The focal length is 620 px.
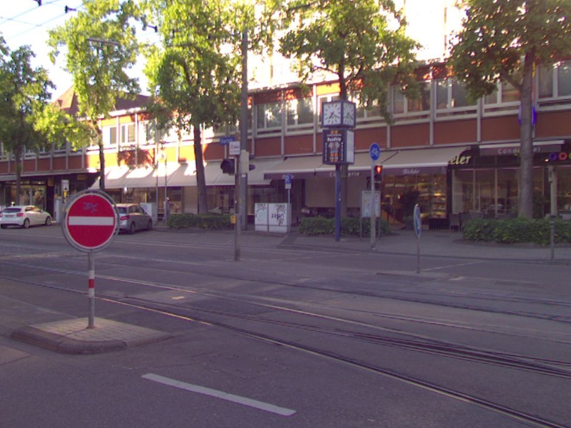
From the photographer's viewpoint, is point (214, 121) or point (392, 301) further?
point (214, 121)

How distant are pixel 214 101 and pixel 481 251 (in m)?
14.5

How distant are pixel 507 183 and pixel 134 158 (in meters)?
24.7

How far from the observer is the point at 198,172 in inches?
1348

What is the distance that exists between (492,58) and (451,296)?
1631cm

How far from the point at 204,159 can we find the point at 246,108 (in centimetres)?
811

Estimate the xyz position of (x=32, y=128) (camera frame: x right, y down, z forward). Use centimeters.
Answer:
(-1906, -629, 4516)

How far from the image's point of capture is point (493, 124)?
2856 cm

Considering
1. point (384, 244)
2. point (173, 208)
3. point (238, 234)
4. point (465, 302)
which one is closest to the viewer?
point (465, 302)

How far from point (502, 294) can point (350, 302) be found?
9.41 ft

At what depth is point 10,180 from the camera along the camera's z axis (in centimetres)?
5482

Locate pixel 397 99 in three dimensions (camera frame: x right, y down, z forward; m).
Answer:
(5.48, -5.56, 31.57)

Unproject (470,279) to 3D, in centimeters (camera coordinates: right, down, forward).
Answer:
(381, 131, 1346)

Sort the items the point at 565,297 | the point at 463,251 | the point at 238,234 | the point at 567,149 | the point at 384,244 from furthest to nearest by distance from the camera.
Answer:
1. the point at 238,234
2. the point at 567,149
3. the point at 384,244
4. the point at 463,251
5. the point at 565,297

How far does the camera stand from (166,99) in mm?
30695

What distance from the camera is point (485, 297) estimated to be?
34.3 feet

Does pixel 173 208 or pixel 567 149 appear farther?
pixel 173 208

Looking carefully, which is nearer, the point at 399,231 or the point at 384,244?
the point at 384,244

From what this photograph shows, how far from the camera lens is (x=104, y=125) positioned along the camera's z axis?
1831 inches

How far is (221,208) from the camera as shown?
140 feet

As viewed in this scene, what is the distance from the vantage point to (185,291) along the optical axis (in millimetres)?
10575

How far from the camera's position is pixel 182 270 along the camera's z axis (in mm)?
14068

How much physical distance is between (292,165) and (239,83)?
5.40 m
